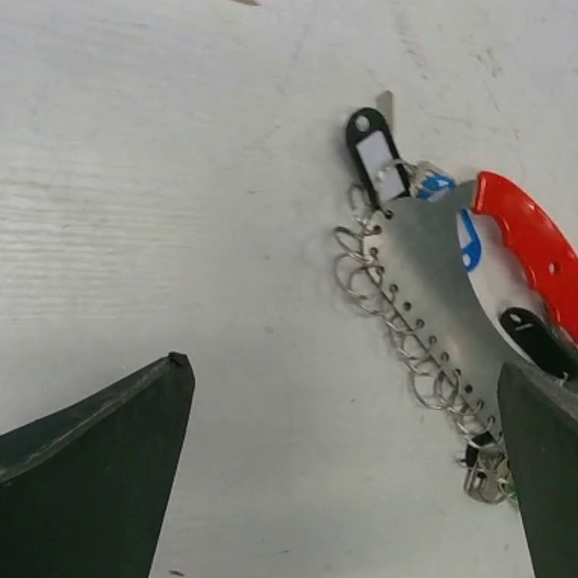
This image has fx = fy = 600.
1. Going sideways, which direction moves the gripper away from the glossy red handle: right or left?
left
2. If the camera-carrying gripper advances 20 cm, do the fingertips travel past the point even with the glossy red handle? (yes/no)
Yes
